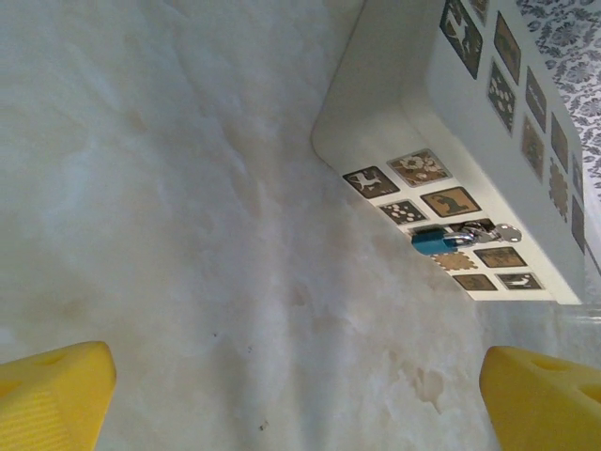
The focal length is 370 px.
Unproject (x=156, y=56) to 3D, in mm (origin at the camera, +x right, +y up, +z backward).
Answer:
(-66, 82, -175)

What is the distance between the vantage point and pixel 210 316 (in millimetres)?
174

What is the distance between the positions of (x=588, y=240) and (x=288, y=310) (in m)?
0.74

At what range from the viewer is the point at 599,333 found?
62.1cm

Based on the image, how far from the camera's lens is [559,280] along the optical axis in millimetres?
263

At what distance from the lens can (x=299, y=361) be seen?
20.4 centimetres

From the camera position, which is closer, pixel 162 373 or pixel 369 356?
pixel 162 373

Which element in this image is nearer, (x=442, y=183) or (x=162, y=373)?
(x=162, y=373)

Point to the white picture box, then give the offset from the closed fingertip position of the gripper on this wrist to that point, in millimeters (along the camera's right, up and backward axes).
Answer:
[394, 85], offset (51, 109, -97)

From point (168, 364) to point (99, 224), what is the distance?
6.6 cm

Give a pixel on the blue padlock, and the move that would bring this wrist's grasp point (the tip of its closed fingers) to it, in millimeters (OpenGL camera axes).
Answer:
[432,240], offset (98, 26, -169)

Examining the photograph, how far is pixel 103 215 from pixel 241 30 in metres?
0.13

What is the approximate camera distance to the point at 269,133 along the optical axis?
214 mm

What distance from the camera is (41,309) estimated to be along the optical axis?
0.433 feet

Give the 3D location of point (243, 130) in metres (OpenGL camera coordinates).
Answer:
(-0.028, 0.054, -0.202)

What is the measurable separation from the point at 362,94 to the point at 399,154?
41mm

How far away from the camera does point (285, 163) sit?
218 millimetres

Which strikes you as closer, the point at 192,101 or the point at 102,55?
the point at 102,55

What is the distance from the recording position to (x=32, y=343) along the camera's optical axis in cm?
12.9
